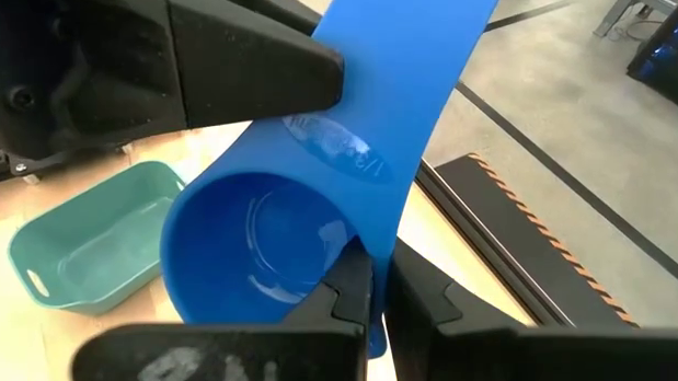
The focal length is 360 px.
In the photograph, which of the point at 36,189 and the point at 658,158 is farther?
the point at 658,158

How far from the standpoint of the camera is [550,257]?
138.5cm

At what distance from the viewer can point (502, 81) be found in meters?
2.066

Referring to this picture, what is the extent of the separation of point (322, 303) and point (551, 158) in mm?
1983

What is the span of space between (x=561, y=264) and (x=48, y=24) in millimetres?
1637

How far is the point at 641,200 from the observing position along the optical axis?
63.57 inches

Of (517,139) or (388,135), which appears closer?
(388,135)

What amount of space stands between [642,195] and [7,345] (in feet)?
7.171

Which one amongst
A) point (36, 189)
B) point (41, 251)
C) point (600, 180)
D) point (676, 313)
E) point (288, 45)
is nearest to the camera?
point (288, 45)

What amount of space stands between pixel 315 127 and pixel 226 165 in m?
0.024

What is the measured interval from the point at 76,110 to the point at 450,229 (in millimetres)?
407

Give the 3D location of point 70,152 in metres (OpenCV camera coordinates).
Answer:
(-0.323, -0.045, 0.421)

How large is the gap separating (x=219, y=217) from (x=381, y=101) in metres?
0.064

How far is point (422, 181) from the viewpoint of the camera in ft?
1.533

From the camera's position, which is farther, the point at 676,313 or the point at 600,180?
the point at 600,180

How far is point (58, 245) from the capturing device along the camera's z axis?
351mm

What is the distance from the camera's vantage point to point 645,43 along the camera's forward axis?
96.44 inches

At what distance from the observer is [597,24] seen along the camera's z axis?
2622mm

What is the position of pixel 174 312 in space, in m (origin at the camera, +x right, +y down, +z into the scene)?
(-0.162, 0.121, 0.346)

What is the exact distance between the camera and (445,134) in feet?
5.784

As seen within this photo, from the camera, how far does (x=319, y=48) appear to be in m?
0.072

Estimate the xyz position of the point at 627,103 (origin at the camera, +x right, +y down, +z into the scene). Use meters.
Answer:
(1.718, -0.519, 2.060)

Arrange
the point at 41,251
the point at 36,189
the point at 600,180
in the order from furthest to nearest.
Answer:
the point at 600,180 > the point at 36,189 > the point at 41,251
